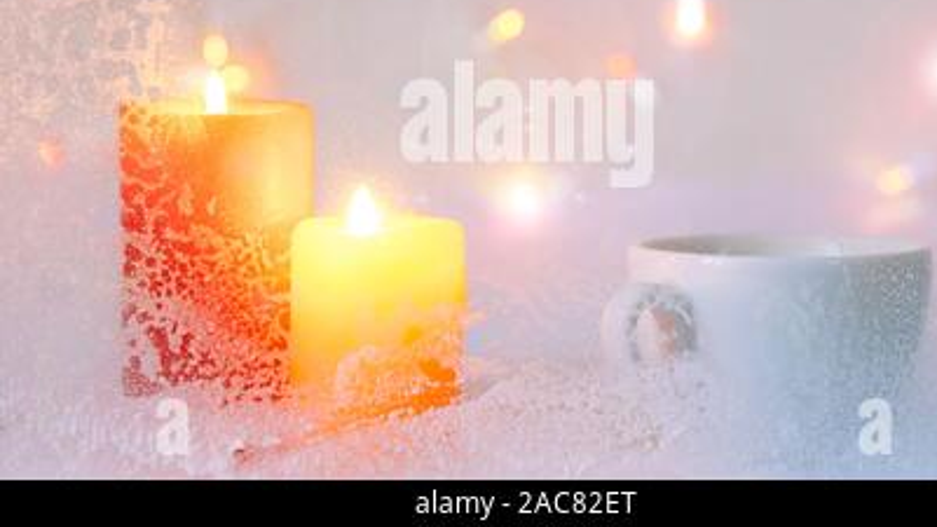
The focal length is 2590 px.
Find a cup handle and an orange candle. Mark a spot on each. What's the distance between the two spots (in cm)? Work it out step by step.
Cup handle: at (631, 317), depth ~ 88.6 cm
Orange candle: at (209, 237), depth ~ 93.6 cm
Gap across the image ~ 15.3 cm
Depth gap = 93.6 - 88.6 = 5.0 cm
Distance = sqrt(gap across the image**2 + depth gap**2) = sqrt(15.3**2 + 5.0**2) = 16.1 cm
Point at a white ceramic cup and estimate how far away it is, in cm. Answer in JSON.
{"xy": [778, 317], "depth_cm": 87.3}
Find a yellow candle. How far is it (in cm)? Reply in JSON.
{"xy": [378, 308], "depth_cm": 90.8}
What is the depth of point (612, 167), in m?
1.08
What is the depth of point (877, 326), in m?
0.88
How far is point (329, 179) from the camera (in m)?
1.06
